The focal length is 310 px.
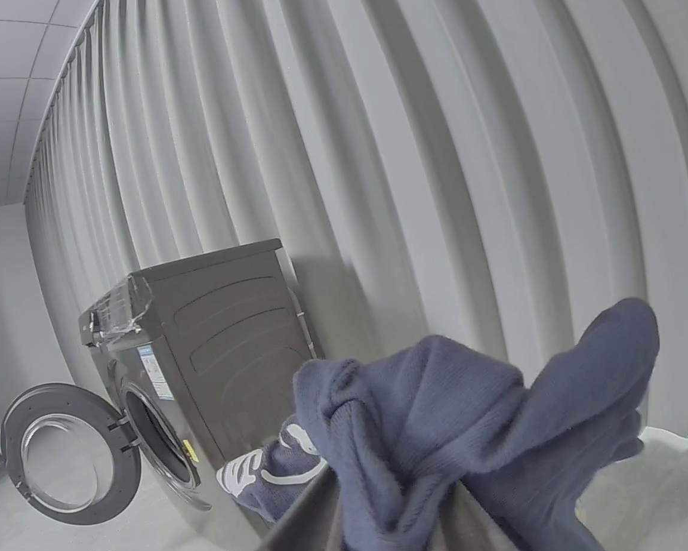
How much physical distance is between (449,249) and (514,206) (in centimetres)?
18.4

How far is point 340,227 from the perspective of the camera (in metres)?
0.904

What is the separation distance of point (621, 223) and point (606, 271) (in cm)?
11.5

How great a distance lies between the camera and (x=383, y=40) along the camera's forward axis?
2.183ft

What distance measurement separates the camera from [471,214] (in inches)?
28.83

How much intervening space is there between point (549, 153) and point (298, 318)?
75.4cm

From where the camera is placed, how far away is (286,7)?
76.8cm

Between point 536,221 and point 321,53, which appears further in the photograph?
point 321,53

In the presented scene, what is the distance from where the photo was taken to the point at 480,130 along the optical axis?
0.629m

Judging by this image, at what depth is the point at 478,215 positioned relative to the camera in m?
0.727

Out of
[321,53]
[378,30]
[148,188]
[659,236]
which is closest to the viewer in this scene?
[659,236]

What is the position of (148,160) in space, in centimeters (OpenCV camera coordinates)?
(-92.2, -53.5, 129.4)

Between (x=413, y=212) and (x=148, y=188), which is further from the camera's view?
(x=148, y=188)

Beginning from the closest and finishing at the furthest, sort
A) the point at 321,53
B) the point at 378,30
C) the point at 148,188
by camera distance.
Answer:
the point at 378,30
the point at 321,53
the point at 148,188

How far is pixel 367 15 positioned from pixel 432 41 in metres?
0.188

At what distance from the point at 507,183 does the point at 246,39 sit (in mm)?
949

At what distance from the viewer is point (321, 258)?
0.957 metres

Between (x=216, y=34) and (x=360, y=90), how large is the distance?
691mm

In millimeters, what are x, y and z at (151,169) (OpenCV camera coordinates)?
(-898, -488, 1298)

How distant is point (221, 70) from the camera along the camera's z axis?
99.6cm

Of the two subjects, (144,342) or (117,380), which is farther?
(117,380)

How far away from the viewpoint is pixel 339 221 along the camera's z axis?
0.896 m

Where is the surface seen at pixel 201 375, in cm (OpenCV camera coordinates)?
(-27.9, 19.1, 56.7)
